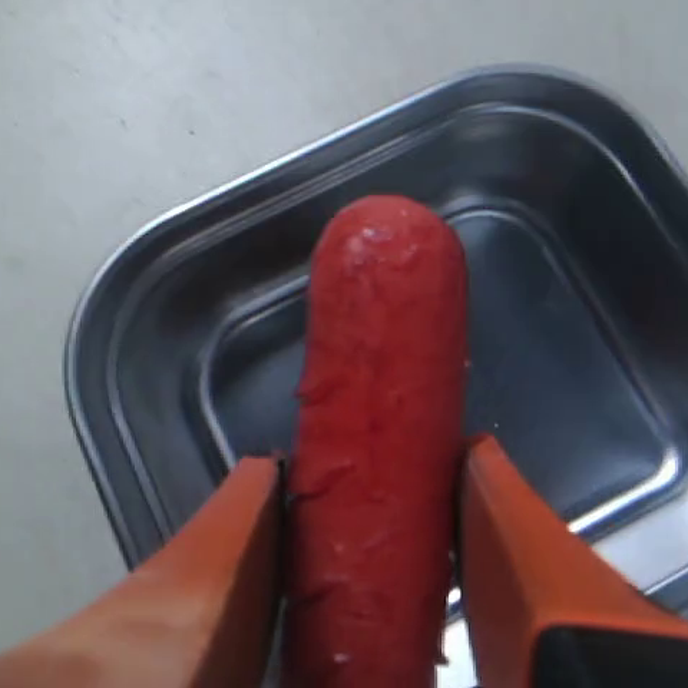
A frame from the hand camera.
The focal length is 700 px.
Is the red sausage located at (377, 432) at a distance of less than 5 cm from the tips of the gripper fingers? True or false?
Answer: true
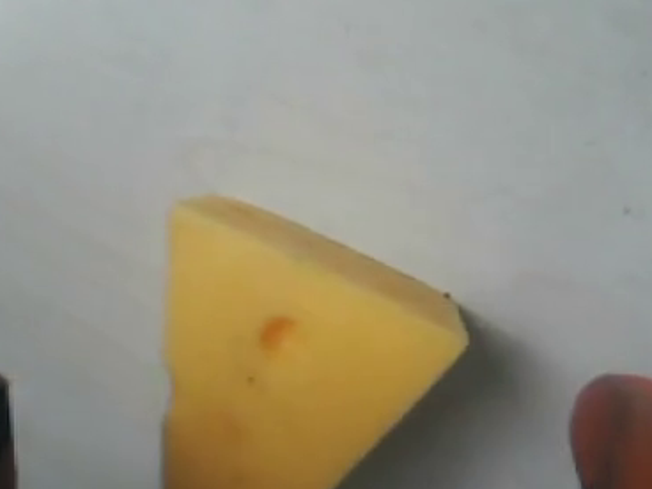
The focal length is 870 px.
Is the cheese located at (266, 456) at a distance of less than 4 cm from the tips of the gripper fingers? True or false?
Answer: true
